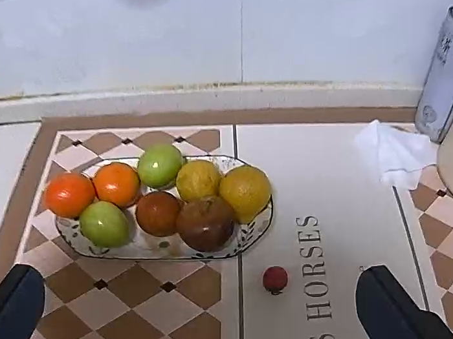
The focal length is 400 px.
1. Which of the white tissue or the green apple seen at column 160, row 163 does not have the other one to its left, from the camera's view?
the green apple
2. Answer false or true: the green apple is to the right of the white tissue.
false
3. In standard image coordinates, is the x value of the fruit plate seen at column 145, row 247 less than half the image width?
yes
